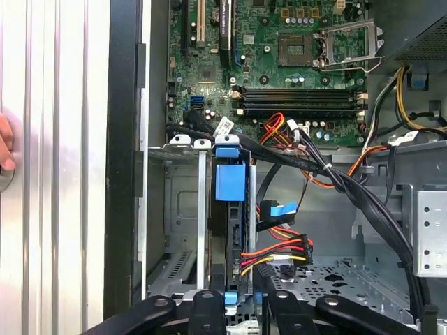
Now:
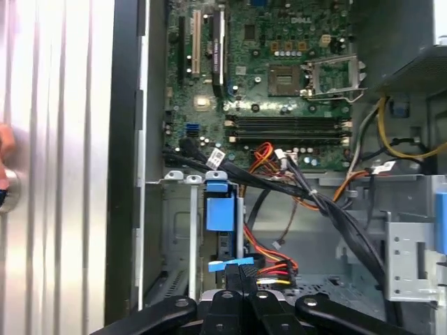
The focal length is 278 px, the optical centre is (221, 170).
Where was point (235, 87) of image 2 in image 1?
[243, 57]
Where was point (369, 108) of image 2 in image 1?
[385, 80]
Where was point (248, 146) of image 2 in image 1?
[256, 119]
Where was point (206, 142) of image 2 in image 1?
[212, 115]
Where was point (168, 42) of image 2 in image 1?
[171, 9]
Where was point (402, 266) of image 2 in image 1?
[432, 239]
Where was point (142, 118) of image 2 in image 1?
[144, 75]
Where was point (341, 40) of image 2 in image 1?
[358, 5]
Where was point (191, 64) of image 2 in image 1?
[195, 32]
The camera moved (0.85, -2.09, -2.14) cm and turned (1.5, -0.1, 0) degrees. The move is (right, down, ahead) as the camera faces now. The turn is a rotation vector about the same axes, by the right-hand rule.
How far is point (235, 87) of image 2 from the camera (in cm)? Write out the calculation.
Same point in image 1: (243, 57)
Lens distortion: small
With the camera's turn undone = (243, 57) rotated by (-1.5, 0.1, 0) degrees = (243, 65)
Parallax in y = 65 - 87 = -22 px
Pixels from centre = 65 - 170 = -105 px
Depth = (focal length · move down - pixels from centre · move ahead) / parallax = (278 · (-2.09) - (-105) · (-2.14)) / (-22) = (-581.02 - 224.7) / (-22) = -805.72 / (-22) = 36.6 cm
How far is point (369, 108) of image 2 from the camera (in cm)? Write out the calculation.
Same point in image 1: (385, 80)
Lens distortion: small
With the camera's turn undone = (385, 80) rotated by (-1.5, 0.1, 0) degrees = (384, 88)
Parallax in y = 88 - 108 = -20 px
Pixels from centre = 88 - 170 = -82 px
Depth = (focal length · move down - pixels from centre · move ahead) / parallax = (278 · (-2.09) - (-82) · (-2.14)) / (-20) = (-581.02 - 175.48) / (-20) = -756.5 / (-20) = 37.8 cm
